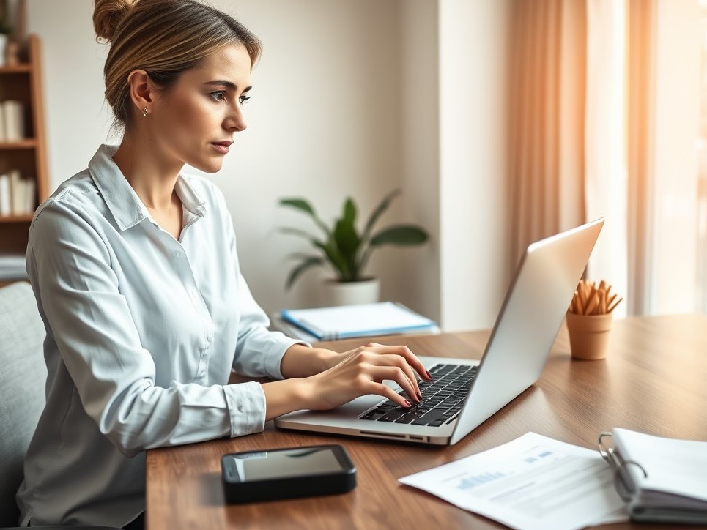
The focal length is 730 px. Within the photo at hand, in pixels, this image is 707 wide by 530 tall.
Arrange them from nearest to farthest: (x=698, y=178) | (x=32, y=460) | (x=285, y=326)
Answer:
1. (x=32, y=460)
2. (x=285, y=326)
3. (x=698, y=178)

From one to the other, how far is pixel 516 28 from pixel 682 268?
131 cm

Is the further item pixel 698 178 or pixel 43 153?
pixel 43 153

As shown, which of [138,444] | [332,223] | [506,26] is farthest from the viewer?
[332,223]

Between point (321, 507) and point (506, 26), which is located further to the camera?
point (506, 26)

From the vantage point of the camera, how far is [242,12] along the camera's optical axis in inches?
137

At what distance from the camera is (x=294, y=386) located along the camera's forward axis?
3.26 ft

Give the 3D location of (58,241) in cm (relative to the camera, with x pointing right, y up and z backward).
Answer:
(-41, 3, -102)

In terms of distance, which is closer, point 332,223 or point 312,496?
point 312,496

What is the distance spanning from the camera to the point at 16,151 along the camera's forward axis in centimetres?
344

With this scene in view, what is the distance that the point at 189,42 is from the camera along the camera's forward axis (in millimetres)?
1162

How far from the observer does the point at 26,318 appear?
4.37 feet

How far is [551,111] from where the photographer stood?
9.61 feet

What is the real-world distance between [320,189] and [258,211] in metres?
0.33

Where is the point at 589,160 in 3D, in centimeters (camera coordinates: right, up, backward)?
(88, 39, -273)

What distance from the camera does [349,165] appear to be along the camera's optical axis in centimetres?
371

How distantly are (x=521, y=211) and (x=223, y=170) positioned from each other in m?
1.45

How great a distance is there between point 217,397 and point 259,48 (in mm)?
687

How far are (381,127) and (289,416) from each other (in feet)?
9.43

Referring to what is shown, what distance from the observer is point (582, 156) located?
2.85 metres

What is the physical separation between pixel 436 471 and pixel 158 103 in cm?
76

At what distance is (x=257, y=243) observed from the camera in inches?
143

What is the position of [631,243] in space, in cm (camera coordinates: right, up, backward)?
(96, 7, -254)
